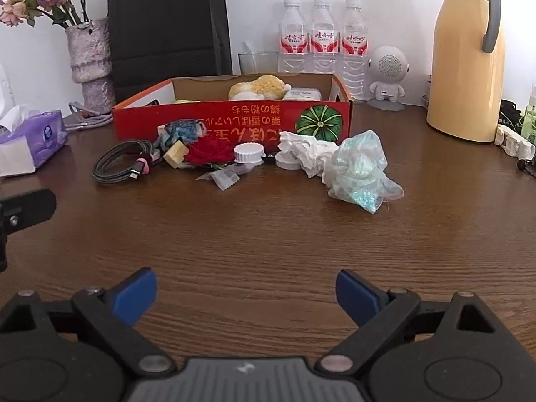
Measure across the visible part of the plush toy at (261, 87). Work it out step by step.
True span ≈ 10.2 cm
Opposite edges: (231, 88), (290, 87)
Span in pixels = √((290 - 231)² + (88 - 87)²) = 59 px
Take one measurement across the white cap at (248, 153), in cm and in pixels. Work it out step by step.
True span ≈ 3.5 cm
Opposite edges: (234, 153), (264, 153)
Span in pixels = 264 - 234 = 30 px
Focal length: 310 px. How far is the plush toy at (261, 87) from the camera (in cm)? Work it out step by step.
Depth = focal length × true span / span in pixels = 310 × 10.2 / 59 = 53.6 cm
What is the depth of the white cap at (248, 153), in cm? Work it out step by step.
Depth = focal length × true span / span in pixels = 310 × 3.5 / 30 = 36.2 cm
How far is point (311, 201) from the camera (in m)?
0.291
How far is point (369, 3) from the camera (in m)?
0.518
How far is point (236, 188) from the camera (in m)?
0.320
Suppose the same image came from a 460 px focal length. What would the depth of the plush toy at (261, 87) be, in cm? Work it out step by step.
Depth = focal length × true span / span in pixels = 460 × 10.2 / 59 = 79.5 cm
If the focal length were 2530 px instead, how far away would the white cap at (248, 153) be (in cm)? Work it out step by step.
Depth = focal length × true span / span in pixels = 2530 × 3.5 / 30 = 295.2 cm
